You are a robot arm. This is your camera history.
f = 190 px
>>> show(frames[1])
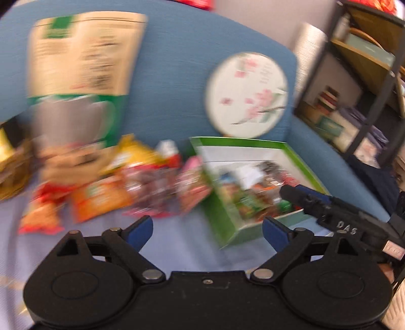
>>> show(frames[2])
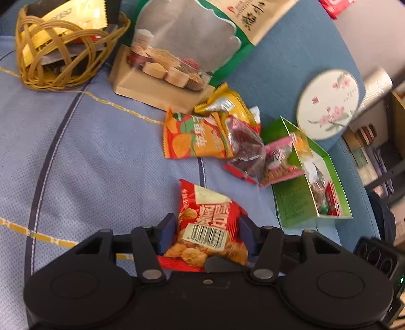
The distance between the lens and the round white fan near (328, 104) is 0.358 m.
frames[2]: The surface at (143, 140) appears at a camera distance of 0.195 m.
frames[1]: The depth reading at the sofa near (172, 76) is 0.317 m.
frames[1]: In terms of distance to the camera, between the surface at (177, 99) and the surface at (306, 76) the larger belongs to the surface at (306, 76).
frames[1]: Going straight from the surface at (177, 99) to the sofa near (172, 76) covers 0.048 m.
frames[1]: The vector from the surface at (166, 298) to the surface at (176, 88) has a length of 0.351 m.
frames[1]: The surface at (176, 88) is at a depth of 0.331 m.
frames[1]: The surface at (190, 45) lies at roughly 0.304 m from the camera.
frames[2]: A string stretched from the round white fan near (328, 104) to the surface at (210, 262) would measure 0.428 m.
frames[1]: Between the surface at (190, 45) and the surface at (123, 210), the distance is 0.322 m.
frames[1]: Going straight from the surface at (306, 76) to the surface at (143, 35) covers 0.483 m.
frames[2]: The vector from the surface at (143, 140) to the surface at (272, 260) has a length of 0.175 m.
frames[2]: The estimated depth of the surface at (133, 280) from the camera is 0.055 m.
